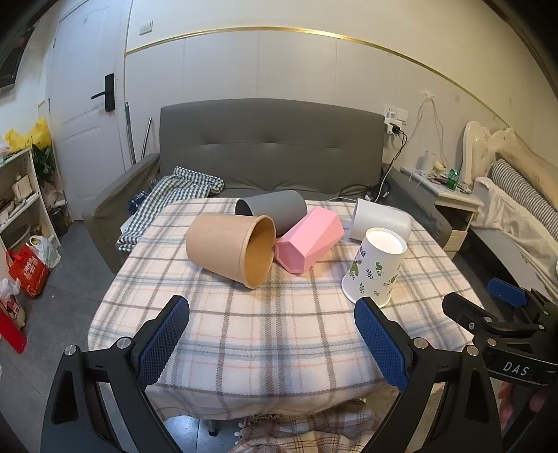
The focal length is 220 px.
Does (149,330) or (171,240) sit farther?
(171,240)

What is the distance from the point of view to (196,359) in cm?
17.6

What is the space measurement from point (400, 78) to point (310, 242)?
1.24m

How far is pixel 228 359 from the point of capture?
181 mm

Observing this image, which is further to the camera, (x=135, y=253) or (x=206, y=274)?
(x=135, y=253)

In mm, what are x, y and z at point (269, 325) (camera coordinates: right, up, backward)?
(-2, -93, -217)

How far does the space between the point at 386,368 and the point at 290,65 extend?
117.9 cm

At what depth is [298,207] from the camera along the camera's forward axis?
333mm

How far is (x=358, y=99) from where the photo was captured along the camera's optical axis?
895 mm

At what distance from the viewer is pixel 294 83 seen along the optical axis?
0.87 metres

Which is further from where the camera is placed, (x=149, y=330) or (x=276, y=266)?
(x=276, y=266)

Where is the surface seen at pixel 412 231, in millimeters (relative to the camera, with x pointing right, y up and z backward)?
(310, 17, -395)

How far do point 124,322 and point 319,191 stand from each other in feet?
3.24

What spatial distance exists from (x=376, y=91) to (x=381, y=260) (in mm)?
1138

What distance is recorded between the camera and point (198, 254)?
24.2 cm

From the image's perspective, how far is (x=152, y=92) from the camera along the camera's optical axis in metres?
0.84

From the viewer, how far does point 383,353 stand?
0.238 feet
